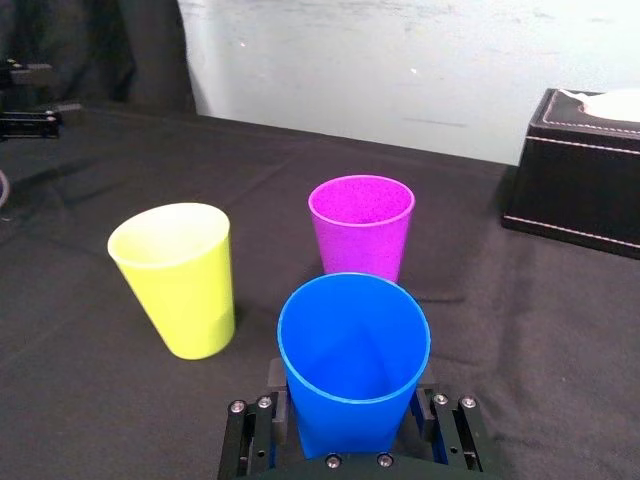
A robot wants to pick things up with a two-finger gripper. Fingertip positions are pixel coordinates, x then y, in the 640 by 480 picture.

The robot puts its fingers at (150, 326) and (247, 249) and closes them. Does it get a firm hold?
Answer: Yes

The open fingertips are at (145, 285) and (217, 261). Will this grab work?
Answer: No

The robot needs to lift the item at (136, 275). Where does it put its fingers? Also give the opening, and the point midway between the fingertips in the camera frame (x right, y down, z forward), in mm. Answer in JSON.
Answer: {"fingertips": [[105, 296], [252, 252]], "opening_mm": 85, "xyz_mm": [-83, 16, 231]}

